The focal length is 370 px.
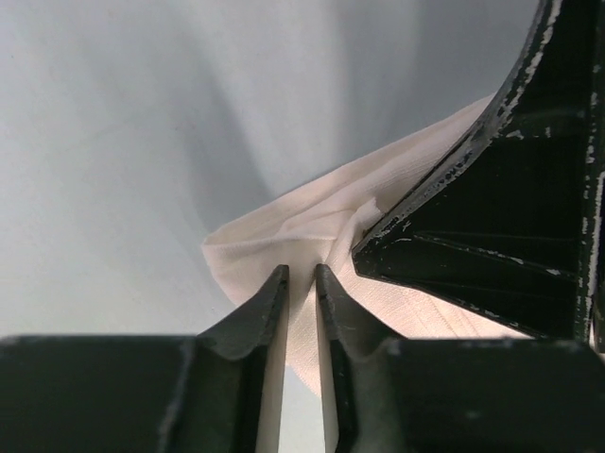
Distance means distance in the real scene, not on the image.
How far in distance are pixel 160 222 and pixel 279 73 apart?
86mm

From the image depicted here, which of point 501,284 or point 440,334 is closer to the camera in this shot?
point 501,284

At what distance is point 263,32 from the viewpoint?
0.146 metres

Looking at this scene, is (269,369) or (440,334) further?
(440,334)

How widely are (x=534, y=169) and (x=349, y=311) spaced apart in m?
0.061

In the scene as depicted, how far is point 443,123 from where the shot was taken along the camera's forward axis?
0.157 meters

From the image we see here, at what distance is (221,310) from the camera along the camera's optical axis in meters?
0.186

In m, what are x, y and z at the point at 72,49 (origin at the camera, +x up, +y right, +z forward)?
(0.073, -0.094, 0.148)

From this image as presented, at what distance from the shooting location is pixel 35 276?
0.179m

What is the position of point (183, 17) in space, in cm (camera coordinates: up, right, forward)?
(8.4, -4.8, 14.4)

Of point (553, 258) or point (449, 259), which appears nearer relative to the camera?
point (553, 258)

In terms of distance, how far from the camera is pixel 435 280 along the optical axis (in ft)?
0.442

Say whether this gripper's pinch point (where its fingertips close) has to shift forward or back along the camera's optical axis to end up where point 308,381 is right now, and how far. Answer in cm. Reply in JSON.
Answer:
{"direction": "forward", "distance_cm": 3.7}

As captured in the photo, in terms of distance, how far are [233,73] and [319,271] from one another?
0.088 m

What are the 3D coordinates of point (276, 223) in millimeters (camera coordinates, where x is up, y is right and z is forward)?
(3, -13, 170)

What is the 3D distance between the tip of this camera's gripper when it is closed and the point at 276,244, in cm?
2.1

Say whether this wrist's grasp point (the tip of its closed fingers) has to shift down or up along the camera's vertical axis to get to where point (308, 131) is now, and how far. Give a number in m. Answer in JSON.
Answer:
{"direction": "up", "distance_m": 0.060}

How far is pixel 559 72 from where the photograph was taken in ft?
0.263

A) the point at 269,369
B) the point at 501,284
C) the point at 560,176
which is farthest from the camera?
the point at 501,284

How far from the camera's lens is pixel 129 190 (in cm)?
16.6

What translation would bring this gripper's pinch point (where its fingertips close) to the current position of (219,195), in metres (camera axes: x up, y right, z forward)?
(0.033, -0.037, 0.018)

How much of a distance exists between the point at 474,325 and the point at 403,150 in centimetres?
9.6

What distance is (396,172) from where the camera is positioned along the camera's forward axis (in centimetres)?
16.1

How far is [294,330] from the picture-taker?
0.568 feet

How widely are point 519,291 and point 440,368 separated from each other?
98 millimetres

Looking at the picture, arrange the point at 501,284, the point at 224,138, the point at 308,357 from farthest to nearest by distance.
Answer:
the point at 308,357 → the point at 224,138 → the point at 501,284

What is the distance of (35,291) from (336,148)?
0.163m
